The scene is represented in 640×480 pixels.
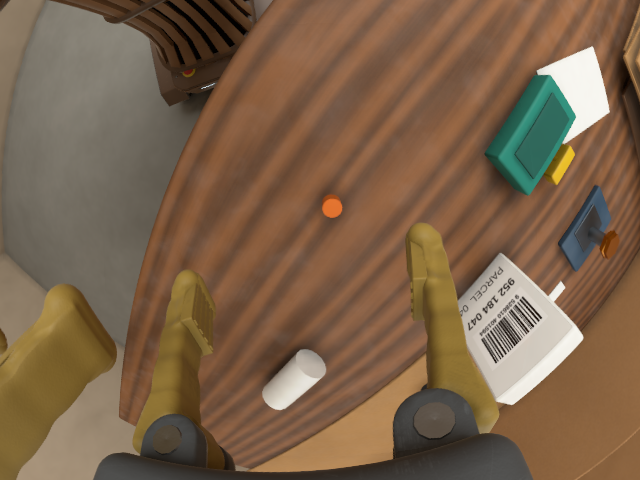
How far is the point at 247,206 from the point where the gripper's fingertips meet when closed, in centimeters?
20.6

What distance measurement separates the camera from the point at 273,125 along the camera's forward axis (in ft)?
0.915

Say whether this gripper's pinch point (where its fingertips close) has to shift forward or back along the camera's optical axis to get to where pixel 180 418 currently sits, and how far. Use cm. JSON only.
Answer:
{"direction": "back", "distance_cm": 7.9}

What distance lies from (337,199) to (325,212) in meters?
0.020

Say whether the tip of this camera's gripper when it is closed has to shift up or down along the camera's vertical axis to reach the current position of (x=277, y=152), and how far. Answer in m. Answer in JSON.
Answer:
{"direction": "up", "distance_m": 0.112}

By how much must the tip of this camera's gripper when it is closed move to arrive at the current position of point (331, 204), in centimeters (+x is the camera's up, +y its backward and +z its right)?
(5.5, -16.7, 2.1)

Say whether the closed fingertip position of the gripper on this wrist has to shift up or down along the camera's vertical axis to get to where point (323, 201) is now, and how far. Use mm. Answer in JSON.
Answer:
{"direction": "up", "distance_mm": 59}

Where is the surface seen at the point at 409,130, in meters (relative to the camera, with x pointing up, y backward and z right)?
(0.124, -0.285, 0.101)

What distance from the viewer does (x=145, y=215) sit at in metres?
1.083

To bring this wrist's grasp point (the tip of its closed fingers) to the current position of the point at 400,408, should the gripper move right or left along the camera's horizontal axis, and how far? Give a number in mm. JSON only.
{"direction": "right", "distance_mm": 26}

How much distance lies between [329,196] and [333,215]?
0.022m

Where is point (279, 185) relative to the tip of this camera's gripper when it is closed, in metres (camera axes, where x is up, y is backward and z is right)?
(0.078, -0.174, -0.038)

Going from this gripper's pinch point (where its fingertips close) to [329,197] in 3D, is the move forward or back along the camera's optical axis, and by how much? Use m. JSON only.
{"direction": "forward", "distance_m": 0.170}

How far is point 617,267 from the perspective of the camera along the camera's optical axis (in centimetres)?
40.0

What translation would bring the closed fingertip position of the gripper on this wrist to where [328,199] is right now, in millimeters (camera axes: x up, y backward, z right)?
(60, -165, 18)

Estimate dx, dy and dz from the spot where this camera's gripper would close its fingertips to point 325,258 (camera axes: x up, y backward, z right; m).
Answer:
(-0.008, -0.217, 0.015)

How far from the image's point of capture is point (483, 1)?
20.7 centimetres

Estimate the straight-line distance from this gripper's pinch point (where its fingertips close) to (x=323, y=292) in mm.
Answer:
246

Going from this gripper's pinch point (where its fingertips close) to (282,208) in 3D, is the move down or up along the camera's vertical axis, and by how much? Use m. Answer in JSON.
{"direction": "up", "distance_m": 0.052}

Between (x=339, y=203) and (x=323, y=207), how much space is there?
0.72 inches
